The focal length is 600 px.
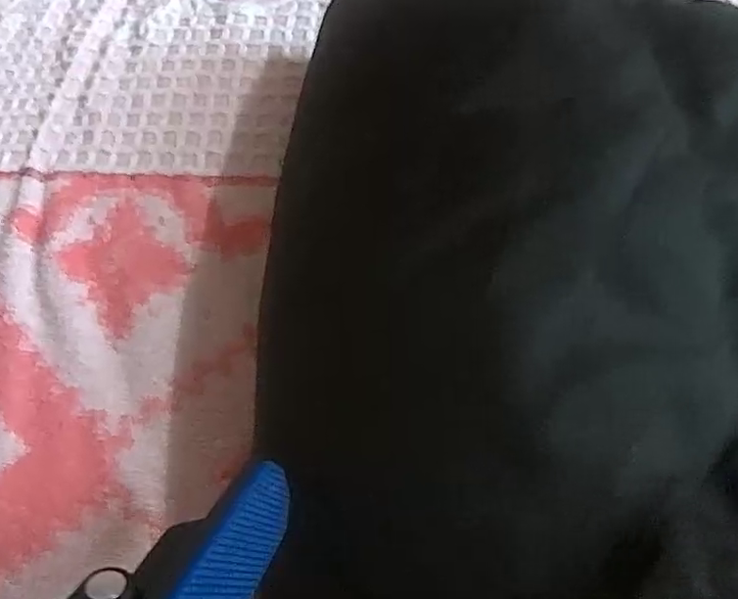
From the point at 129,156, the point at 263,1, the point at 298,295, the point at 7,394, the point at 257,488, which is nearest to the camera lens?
the point at 257,488

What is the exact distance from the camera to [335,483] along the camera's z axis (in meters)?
0.129

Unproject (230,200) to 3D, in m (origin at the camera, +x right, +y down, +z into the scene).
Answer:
(-0.056, -0.038, 0.232)

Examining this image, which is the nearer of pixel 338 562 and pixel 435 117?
pixel 338 562

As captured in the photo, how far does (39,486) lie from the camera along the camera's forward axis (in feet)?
0.594

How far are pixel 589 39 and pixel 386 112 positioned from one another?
2.50 inches

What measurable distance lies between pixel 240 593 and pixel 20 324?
168 mm

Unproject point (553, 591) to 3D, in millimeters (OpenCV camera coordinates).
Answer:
(34, 60, 108)

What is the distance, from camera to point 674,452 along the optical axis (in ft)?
0.377

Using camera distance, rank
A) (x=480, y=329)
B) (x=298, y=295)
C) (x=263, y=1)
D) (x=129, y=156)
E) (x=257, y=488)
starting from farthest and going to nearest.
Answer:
(x=263, y=1)
(x=129, y=156)
(x=298, y=295)
(x=480, y=329)
(x=257, y=488)

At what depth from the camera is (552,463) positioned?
0.382 ft

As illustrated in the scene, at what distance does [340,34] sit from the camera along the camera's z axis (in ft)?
0.643

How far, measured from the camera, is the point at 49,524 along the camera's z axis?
0.574 feet

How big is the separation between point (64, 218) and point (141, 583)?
0.193m

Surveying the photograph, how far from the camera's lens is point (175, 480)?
184 mm

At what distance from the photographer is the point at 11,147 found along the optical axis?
248mm

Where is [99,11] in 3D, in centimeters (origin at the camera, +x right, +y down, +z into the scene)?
(-16.5, -15.9, 29.5)

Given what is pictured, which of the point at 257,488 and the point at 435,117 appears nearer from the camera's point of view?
the point at 257,488

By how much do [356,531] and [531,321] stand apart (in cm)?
5.9

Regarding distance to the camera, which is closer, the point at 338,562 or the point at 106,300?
the point at 338,562

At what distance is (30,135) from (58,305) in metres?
0.098

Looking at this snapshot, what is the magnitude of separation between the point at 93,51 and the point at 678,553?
1.079 feet

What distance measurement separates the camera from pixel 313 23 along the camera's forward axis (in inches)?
11.08
